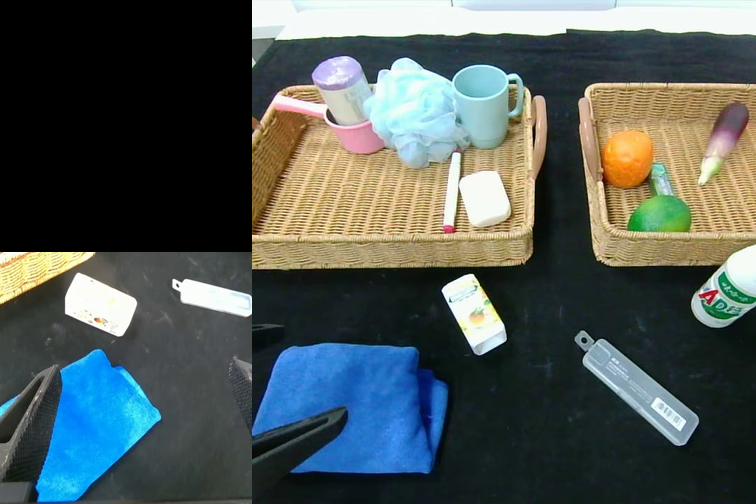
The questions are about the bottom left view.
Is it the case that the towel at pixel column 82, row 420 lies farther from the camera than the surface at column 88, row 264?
no
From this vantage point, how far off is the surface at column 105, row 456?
23.3 centimetres
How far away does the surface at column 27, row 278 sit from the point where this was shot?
27.0 centimetres
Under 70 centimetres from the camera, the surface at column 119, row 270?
yes
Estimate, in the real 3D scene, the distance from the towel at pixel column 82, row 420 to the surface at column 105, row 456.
4.4 centimetres
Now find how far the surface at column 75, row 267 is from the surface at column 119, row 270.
6.2 centimetres
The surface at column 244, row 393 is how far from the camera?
10.8 centimetres
